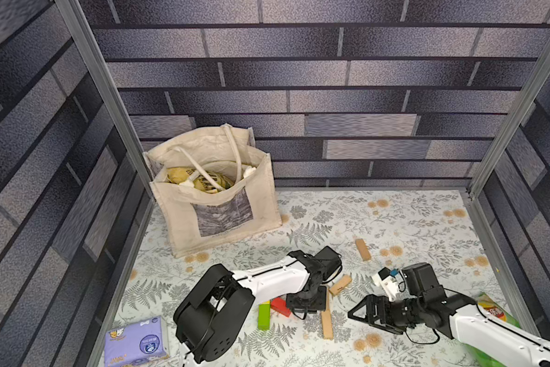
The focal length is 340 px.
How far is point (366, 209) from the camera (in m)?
1.183
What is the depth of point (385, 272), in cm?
83.5
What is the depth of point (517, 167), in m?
1.039
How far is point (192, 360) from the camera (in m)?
0.548
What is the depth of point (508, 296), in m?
0.993
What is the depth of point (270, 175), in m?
0.955
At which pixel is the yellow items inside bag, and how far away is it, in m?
(176, 175), 0.923 m
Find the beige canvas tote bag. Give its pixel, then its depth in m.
(212, 186), 0.915 m
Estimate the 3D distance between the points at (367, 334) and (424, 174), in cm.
64.7
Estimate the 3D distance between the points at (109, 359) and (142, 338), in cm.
8.3
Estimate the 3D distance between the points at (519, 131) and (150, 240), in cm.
121.6
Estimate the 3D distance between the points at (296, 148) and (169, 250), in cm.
53.2
